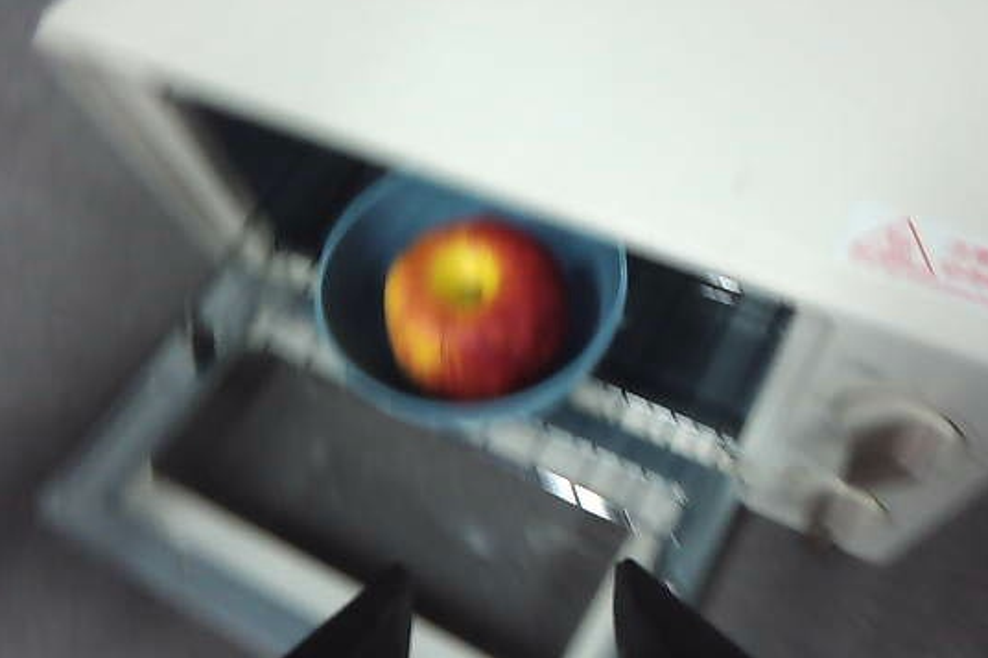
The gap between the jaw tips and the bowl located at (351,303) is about 227 millimetres.
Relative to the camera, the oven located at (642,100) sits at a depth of 251 millimetres.
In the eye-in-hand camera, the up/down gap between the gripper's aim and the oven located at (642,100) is 63 millimetres up.
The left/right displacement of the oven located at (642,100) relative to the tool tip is 40 millimetres to the right.
